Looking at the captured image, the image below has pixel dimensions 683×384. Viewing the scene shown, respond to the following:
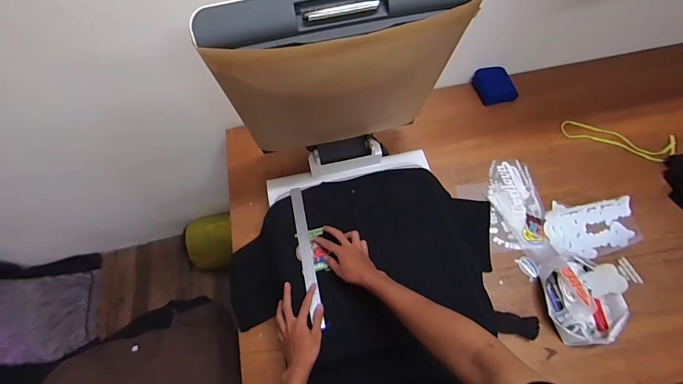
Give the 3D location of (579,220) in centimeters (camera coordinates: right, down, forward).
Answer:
(63.1, 7.5, 92.3)

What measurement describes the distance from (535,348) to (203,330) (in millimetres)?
866

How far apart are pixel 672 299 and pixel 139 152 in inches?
79.14

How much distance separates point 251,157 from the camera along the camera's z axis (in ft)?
3.352

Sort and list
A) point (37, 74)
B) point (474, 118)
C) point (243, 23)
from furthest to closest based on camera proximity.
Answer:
point (37, 74) > point (474, 118) > point (243, 23)

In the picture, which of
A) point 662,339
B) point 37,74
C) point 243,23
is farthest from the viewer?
point 37,74

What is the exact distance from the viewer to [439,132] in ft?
3.398

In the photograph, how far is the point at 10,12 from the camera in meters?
1.246

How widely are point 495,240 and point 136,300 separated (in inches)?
62.90

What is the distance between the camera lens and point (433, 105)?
3.398ft

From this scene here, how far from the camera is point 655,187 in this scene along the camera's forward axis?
3.210 ft

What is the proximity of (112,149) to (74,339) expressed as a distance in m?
0.870

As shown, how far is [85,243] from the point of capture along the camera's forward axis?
173.4cm

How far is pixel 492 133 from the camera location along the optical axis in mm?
1048

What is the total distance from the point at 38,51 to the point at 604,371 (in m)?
2.089

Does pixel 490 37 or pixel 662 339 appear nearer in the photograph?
pixel 662 339

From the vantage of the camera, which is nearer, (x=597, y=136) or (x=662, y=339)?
(x=662, y=339)

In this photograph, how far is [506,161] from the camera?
999 mm

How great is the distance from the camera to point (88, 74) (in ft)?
4.809

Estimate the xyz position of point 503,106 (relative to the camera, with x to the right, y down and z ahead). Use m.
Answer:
(0.513, -0.271, 1.099)

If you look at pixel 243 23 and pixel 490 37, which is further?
pixel 490 37

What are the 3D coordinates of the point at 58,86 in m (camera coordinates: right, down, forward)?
(-1.175, -0.438, 1.442)

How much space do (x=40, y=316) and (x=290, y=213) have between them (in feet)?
5.190
